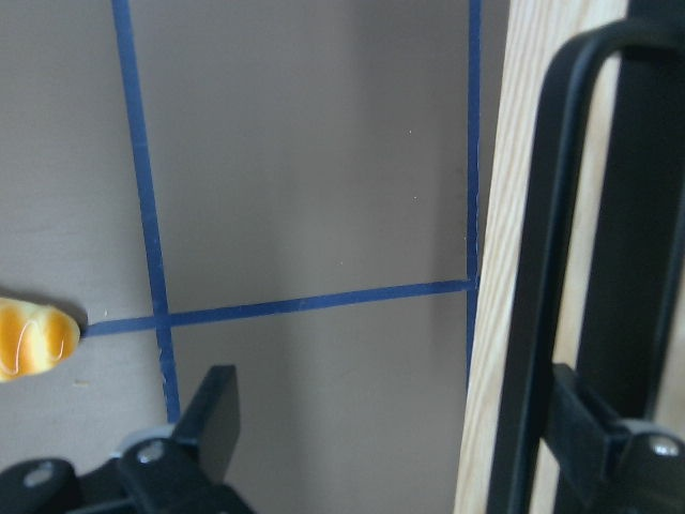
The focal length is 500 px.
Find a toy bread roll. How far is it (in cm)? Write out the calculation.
Location: (39, 336)
Endpoints: (40, 305), (40, 372)
Span in pixels = 372 - 305 = 67 px
Real span ≈ 4.2 cm
Distance from the camera = focal length · real span / span in pixels = 500 · 4.2 / 67 = 31.3 cm
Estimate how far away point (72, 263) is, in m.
0.33
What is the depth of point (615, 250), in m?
0.14
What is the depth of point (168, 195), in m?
0.34
